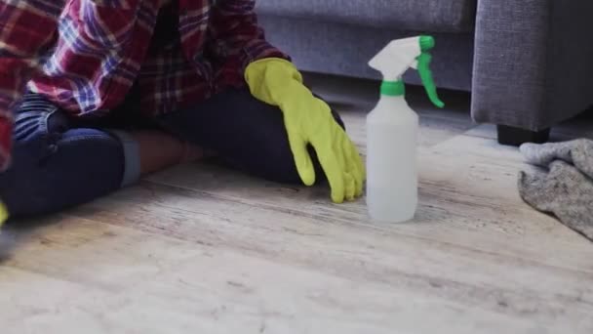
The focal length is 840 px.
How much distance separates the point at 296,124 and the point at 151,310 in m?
0.45

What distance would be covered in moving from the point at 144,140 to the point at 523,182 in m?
0.60

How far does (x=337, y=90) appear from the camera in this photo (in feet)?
6.54

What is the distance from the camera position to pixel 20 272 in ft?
3.42

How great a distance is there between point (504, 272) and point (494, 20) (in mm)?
549

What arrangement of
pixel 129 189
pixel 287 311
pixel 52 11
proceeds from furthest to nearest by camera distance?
pixel 129 189, pixel 52 11, pixel 287 311

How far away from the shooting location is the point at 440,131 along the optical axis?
1625 mm

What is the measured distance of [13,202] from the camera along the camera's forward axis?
3.83 feet

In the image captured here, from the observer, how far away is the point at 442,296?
956 mm

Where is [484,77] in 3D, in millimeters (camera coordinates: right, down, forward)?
(323, -153, 1448)

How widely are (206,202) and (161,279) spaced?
0.27 metres

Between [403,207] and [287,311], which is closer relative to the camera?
[287,311]

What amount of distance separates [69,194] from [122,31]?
25cm

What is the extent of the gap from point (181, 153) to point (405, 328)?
2.16 feet

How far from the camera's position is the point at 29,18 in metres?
1.08

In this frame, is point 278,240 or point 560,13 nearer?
point 278,240

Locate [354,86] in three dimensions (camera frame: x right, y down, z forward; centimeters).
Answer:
(14, -19, 203)

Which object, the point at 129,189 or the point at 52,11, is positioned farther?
the point at 129,189

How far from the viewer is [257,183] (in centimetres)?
135

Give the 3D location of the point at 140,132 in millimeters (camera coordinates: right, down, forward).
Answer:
(-256, -57, 1385)

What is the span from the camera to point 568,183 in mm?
1214

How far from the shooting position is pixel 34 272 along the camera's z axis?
1041 millimetres

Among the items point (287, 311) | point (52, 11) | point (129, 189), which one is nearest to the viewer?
point (287, 311)
